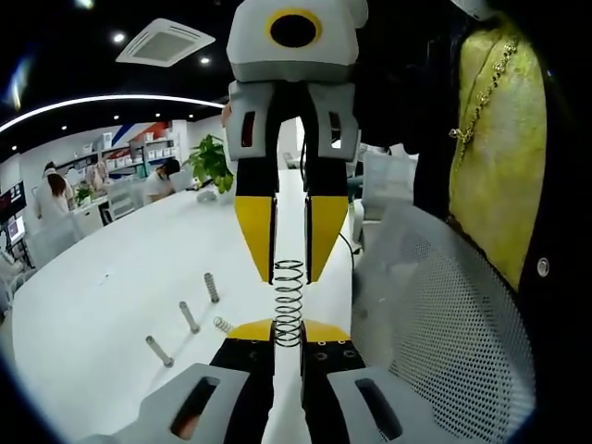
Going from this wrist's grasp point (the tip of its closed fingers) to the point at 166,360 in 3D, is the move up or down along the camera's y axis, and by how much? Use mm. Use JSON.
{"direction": "down", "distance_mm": 112}

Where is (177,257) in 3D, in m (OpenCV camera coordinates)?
(-0.296, 0.072, 0.444)

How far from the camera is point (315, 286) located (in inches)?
13.61

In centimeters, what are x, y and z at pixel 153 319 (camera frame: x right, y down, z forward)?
(-24.0, 15.6, 25.1)

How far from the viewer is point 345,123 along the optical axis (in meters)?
0.104

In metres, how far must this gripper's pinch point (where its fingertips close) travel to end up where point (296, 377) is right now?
0.136

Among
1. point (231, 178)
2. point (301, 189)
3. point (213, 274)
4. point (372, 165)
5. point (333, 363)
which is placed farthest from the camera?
point (372, 165)

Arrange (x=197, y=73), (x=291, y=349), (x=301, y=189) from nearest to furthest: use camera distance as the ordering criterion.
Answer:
(x=291, y=349) < (x=301, y=189) < (x=197, y=73)

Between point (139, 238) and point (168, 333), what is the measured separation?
517 millimetres

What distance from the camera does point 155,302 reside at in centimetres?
29.1

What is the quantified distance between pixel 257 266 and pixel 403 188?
139.2 centimetres

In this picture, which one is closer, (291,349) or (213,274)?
(291,349)

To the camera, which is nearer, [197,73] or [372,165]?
[372,165]

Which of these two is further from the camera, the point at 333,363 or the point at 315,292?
the point at 315,292

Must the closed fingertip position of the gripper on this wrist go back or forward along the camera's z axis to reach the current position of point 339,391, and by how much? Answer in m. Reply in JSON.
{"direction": "back", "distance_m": 0.073}

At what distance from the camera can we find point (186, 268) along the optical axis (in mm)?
401

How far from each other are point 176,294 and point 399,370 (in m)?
0.383

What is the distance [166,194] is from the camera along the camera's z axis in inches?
60.92

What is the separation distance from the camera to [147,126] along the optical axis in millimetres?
4127

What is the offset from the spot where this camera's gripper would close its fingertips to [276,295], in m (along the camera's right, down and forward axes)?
(-0.030, 0.056, 0.212)

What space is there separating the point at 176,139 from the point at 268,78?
23.474 ft

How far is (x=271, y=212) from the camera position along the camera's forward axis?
99mm

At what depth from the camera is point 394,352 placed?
0.589ft

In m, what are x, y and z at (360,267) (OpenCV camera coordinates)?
(0.136, 0.075, 0.366)

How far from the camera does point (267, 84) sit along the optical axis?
0.335 ft

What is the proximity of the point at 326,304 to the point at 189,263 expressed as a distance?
0.329 m

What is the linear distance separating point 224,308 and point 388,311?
0.841 feet
